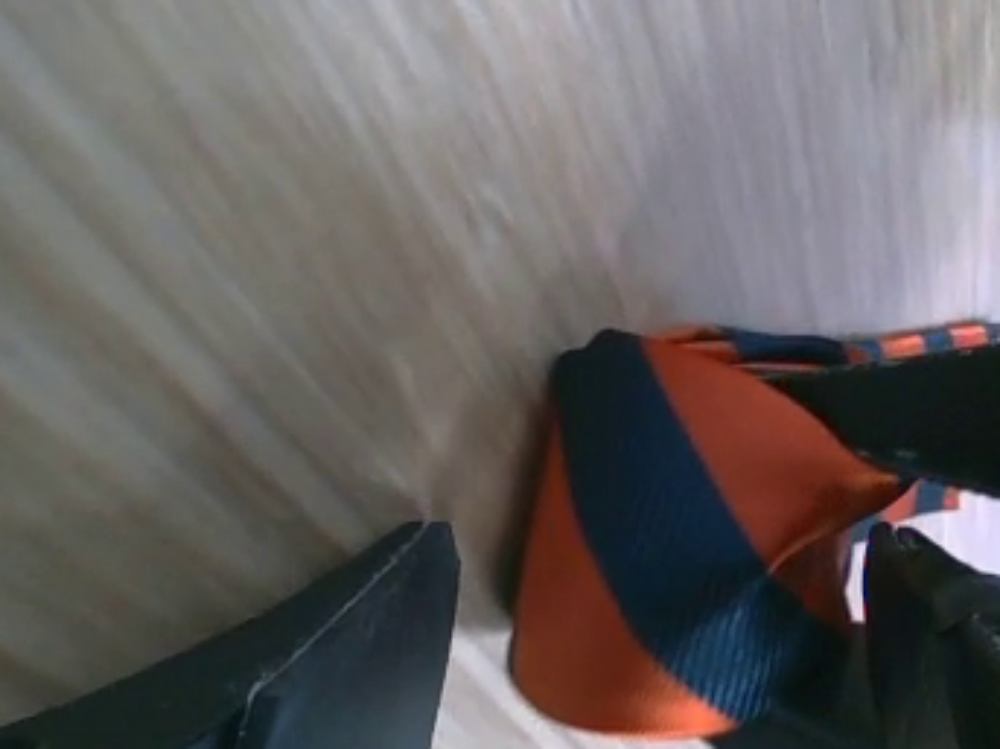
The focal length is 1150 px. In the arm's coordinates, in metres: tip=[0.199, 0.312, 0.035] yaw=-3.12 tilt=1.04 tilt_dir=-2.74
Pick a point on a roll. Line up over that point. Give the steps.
Roll: pixel (680, 552)
Spot straight below the gripper: (647, 541)
Gap right in the picture ≈ 0.002 m
Gap up in the picture ≈ -0.002 m
Picture right, in the arm's axes = (cos(yaw), sin(yaw)) = (cos(-3.12), sin(-3.12)) = (-1.000, -0.022)
Picture up, in the arm's axes = (-sin(yaw), cos(yaw)) = (0.022, -1.000)
Move = gap right × picture right + gap up × picture up = 0.002 × (-1.000, -0.022) + (-0.002) × (0.022, -1.000) = (-0.002, 0.002) m
New position = tip + move = (0.199, 0.312) + (-0.002, 0.002) = (0.197, 0.314) m
Length of the move = √((-0.002)² + 0.002²) = 0.003 m
Lined up already (within 0.02 m)? 0.003 < 0.02, so yes
